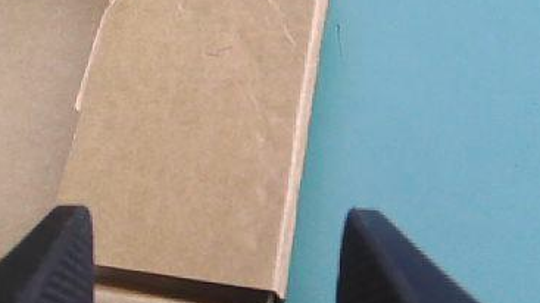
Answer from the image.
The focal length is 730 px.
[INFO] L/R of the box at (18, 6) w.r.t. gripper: Left
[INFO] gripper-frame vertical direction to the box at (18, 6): Down
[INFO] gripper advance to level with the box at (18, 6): 25.7 centimetres
